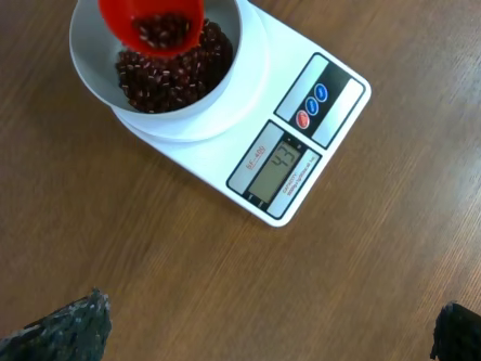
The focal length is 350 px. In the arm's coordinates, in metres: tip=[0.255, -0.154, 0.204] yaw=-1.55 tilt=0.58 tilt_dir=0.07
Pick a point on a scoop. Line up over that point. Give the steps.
Scoop: at (153, 22)
Where the gripper would land: (283, 265)
Error right in the picture ~ -0.082 m
Error up in the picture ~ 0.156 m
Picture right, in the arm's axes = (cos(yaw), sin(yaw)) = (cos(-1.55), sin(-1.55)) = (0.021, -1.000)
Picture up, in the arm's axes = (-sin(yaw), cos(yaw)) = (1.000, 0.021)
Move = error right * picture right + error up * picture up = -0.082 * (0.021, -1.000) + 0.156 * (1.000, 0.021) = (0.154, 0.085) m
Target = tip + move = (0.255, -0.154) + (0.154, 0.085) = (0.409, -0.069) m
Length of the move = sqrt(0.154**2 + 0.085**2) = 0.176 m
Lined up before moving (within 0.02 m)? 0.176 >= 0.02, so no
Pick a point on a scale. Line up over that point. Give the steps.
Scale: at (288, 152)
Where the gripper would land: (283, 265)
Error right in the picture ~ 0.004 m
Error up in the picture ~ 0.097 m
Picture right, in the arm's axes = (cos(yaw), sin(yaw)) = (cos(-1.55), sin(-1.55)) = (0.021, -1.000)
Picture up, in the arm's axes = (-sin(yaw), cos(yaw)) = (1.000, 0.021)
Move = error right * picture right + error up * picture up = 0.004 * (0.021, -1.000) + 0.097 * (1.000, 0.021) = (0.097, -0.002) m
Target = tip + move = (0.255, -0.154) + (0.097, -0.002) = (0.352, -0.156) m
Length of the move = sqrt(0.097**2 + (-0.002)**2) = 0.097 m
Lined up before moving (within 0.02 m)? 0.097 >= 0.02, so no
